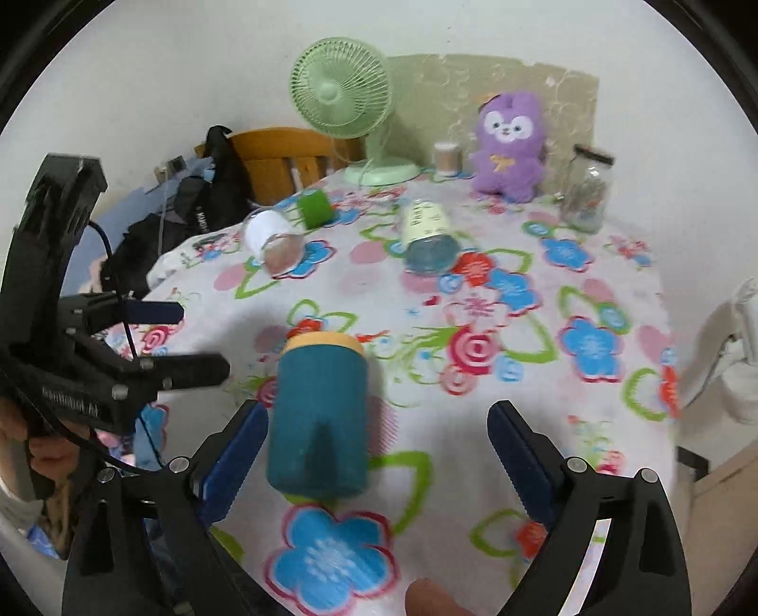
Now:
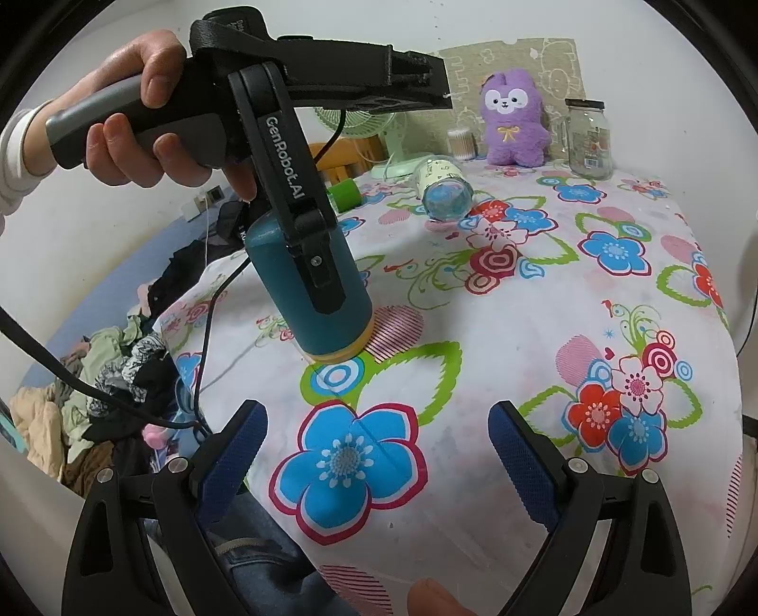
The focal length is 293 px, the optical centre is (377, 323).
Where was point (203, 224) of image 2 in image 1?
[161, 197]
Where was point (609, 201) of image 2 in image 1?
[594, 270]
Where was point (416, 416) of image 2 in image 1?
[390, 527]
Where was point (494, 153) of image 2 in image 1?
[481, 180]
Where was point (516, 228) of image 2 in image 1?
[498, 301]
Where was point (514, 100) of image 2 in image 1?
[517, 128]
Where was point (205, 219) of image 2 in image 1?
[163, 191]
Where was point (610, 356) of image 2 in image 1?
hidden
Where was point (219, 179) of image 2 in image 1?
[182, 149]
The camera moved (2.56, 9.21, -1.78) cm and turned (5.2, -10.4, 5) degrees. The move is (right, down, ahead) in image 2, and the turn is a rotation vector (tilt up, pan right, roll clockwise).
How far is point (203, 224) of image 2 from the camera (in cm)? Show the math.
Match in image 1: (161, 197)
Lens distortion: too large to triangulate
Depth: about 121.7 cm
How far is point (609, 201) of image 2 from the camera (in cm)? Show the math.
Match in image 1: (594, 270)
Lens distortion: too large to triangulate
Depth: about 27.9 cm
